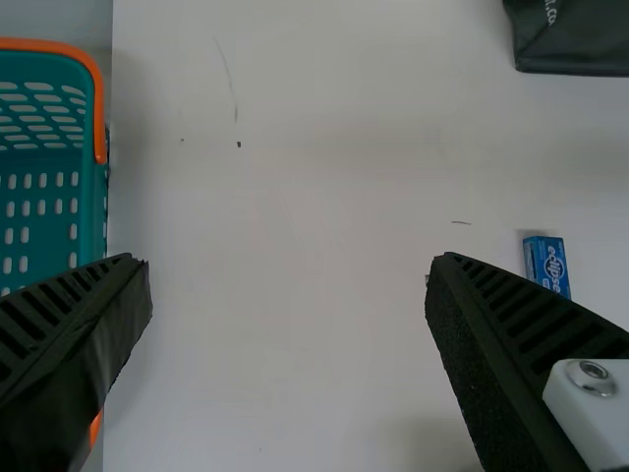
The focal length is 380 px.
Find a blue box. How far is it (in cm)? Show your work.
Pixel: (547, 266)
Opposite edges: (526, 270), (566, 265)
Apparent span = √((566 - 526)² + (270 - 265)²) = 40 px
True span ≈ 4.1 cm
Distance = focal length × true span / apparent span = 380 × 4.1 / 40 = 38.9 cm
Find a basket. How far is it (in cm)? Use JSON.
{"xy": [94, 206], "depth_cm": 31.7}
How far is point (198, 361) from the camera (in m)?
0.353
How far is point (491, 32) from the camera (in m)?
0.493
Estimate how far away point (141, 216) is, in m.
0.373
